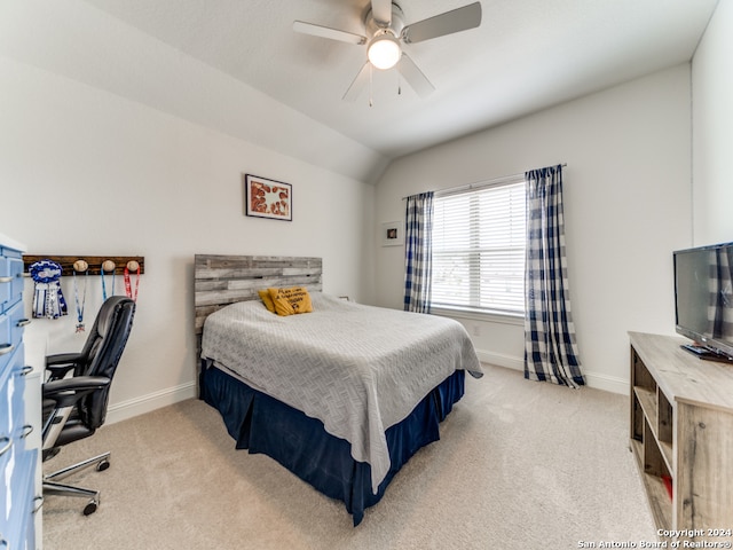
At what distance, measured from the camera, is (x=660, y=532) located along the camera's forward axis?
1183 mm

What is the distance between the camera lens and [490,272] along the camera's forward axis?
3.32m

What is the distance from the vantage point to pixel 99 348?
4.65ft

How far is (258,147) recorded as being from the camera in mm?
2994

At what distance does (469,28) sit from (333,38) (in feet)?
2.56

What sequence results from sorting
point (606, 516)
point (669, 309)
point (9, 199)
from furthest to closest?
point (669, 309)
point (9, 199)
point (606, 516)

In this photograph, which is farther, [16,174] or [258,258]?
[258,258]

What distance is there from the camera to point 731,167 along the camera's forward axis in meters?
1.63

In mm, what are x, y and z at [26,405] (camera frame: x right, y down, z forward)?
(-1290, 494, 1044)

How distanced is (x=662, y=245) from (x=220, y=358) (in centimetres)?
381

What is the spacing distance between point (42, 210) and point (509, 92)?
3803 mm

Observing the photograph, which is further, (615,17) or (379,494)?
(615,17)

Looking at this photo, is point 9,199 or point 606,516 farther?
point 9,199

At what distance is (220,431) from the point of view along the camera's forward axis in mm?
2014

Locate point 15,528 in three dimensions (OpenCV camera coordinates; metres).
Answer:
(-0.93, 0.67, 0.73)

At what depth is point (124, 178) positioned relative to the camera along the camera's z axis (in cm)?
218

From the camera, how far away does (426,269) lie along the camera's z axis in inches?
148

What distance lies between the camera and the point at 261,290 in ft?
9.41

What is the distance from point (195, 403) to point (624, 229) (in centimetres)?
417

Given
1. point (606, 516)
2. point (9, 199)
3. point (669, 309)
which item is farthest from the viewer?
point (669, 309)

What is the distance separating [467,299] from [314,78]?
9.48 ft

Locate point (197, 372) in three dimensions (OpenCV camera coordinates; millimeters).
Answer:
(-1552, 900, 2525)

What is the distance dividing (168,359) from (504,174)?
3871 mm
